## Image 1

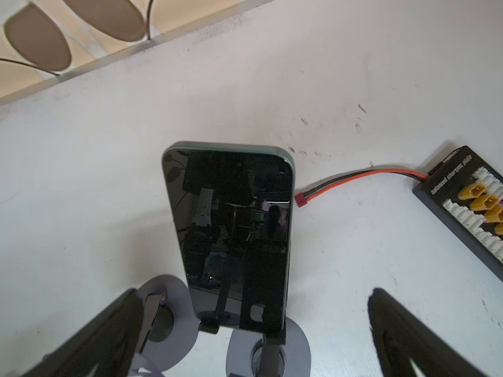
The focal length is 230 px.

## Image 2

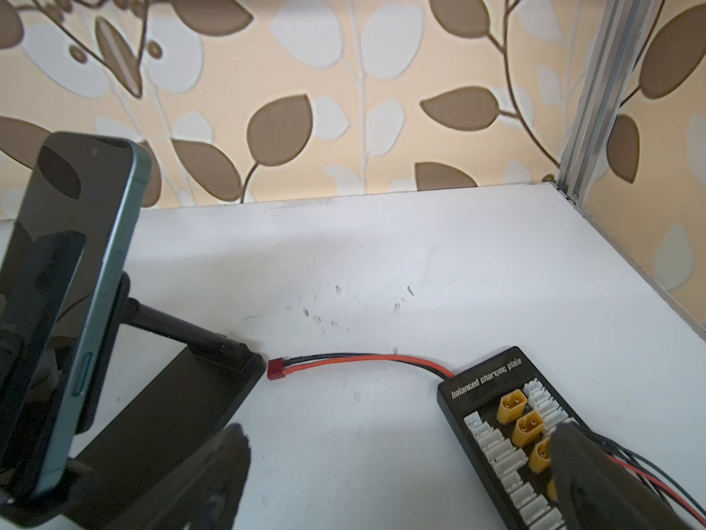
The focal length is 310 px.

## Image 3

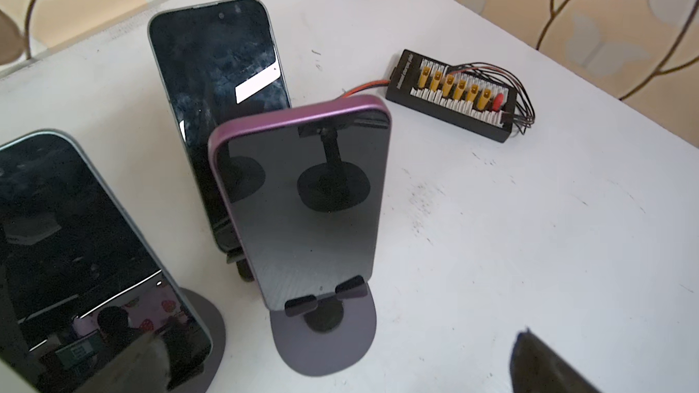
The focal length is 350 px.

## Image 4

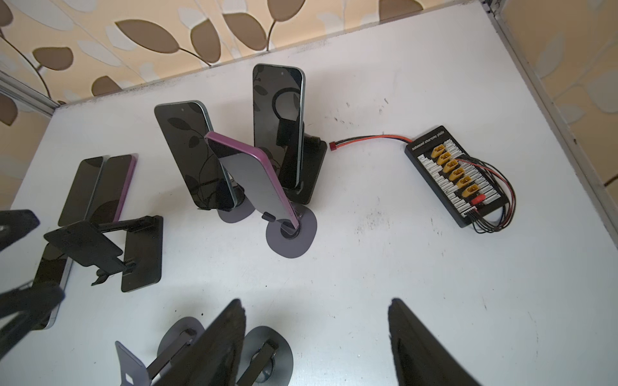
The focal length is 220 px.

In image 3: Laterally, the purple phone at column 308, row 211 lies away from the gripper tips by 1.5 centimetres to the left.
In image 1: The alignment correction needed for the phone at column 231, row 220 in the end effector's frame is 1.3 centimetres to the left and 0.2 centimetres up.
